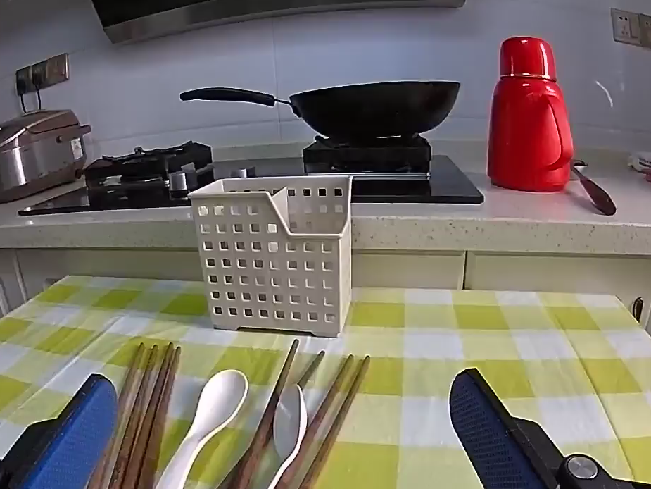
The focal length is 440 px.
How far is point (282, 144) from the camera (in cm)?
108.2
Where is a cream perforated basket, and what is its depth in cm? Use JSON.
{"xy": [273, 239], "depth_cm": 40.3}
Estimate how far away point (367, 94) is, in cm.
59.8
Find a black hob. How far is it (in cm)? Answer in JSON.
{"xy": [390, 172], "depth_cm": 67.4}
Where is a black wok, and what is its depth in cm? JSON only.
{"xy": [378, 108], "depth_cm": 61.4}
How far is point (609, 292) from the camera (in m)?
0.454
